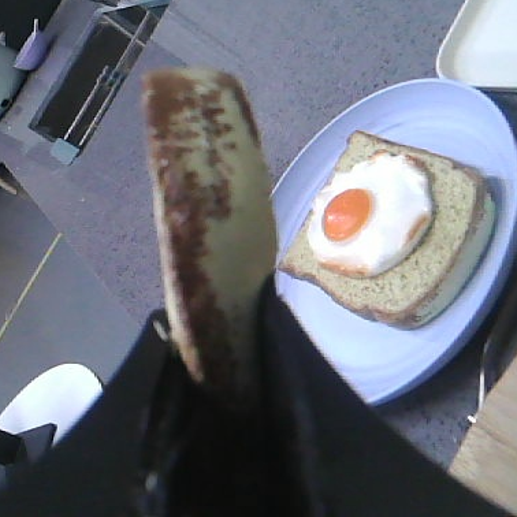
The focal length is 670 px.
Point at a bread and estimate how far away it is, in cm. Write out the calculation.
Location: (211, 182)
Opposite edges: (196, 69), (237, 405)
Span in pixels = √((237 - 196)² + (405 - 69)²) = 338 px
Real span ≈ 5.3 cm
Depth = focal length · real span / span in pixels = 670 · 5.3 / 338 = 10.5 cm
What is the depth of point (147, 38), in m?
1.173
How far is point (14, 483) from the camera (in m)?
0.067
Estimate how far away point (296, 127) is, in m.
0.609
